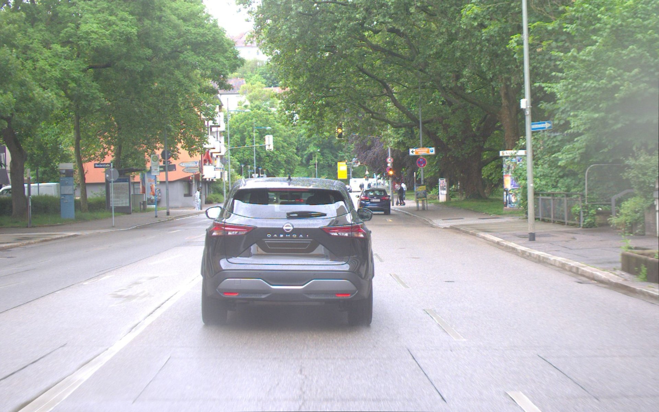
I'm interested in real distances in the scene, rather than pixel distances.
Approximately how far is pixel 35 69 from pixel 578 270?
2478 cm

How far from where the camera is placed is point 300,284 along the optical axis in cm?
1148

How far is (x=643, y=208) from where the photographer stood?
2888 centimetres

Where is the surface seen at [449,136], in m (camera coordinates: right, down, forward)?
(8.07, -4.32, 77.91)

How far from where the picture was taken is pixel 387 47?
66766 millimetres

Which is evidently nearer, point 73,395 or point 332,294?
point 73,395

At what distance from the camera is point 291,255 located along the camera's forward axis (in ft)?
37.9

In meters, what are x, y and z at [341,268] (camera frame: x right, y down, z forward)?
(0.14, 0.64, 11.49)

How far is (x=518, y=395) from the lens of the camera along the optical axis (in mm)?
8505

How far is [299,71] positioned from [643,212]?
3852cm

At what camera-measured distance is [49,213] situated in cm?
5458

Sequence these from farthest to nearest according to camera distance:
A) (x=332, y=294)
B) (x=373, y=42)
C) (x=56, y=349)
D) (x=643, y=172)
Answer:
1. (x=373, y=42)
2. (x=643, y=172)
3. (x=332, y=294)
4. (x=56, y=349)

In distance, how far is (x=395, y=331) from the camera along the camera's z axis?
1197cm

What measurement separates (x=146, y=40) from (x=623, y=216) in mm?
21034

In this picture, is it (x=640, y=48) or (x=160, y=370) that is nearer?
(x=160, y=370)

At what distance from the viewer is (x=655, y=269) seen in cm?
1778

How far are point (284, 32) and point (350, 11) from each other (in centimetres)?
1046

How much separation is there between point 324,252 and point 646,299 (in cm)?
615

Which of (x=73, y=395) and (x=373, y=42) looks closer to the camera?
(x=73, y=395)

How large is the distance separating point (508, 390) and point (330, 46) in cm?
5733

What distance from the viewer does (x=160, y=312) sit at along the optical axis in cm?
1381

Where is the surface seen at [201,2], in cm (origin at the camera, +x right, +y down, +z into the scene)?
(-540, -847, 5045)

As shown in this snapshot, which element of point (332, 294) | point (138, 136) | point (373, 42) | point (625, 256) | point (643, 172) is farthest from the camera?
point (138, 136)
